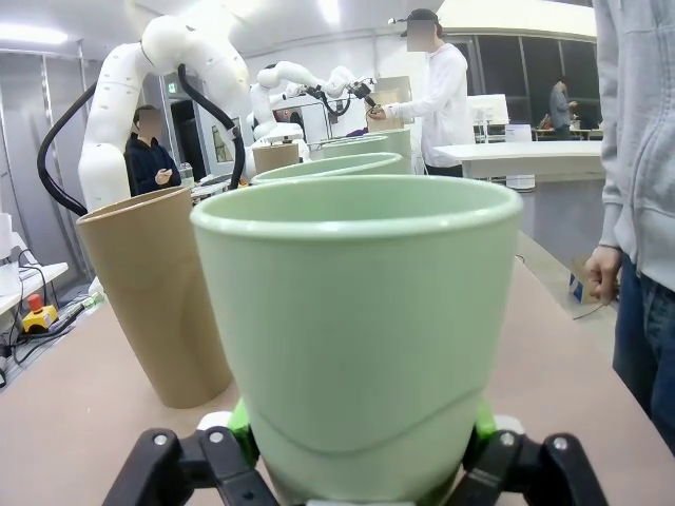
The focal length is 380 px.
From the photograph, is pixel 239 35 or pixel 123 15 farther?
pixel 239 35

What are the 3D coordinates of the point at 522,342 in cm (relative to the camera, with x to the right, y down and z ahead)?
(15.5, 6.4, 28.7)

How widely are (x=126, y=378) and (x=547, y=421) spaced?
36.0 centimetres

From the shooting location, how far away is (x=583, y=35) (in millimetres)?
4491

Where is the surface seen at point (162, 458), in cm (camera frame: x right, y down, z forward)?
(-4.4, 4.9, 8.0)

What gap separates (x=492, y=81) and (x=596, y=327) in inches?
201.92

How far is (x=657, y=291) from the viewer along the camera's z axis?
1.114 feet

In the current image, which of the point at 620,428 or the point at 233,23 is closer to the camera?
the point at 620,428

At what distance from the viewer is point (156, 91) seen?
5.359 metres

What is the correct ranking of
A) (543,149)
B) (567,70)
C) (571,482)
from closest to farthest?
(571,482), (543,149), (567,70)

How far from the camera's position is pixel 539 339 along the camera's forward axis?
284 mm

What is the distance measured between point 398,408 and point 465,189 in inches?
2.45

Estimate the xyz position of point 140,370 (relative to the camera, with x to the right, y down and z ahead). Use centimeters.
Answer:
(-19.5, 10.4, 33.1)

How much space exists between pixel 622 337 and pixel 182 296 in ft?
1.937

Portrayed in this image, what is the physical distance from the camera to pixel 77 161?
3207mm

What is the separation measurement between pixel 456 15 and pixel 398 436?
21.104ft

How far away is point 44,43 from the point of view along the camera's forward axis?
2.482 metres

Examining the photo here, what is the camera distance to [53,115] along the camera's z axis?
109.76 inches

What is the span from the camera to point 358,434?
2.91 inches

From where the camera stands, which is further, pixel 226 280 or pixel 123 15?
pixel 123 15

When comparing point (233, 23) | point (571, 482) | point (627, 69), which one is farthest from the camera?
point (233, 23)

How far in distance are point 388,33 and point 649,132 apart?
6166 mm

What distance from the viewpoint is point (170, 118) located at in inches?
218.03
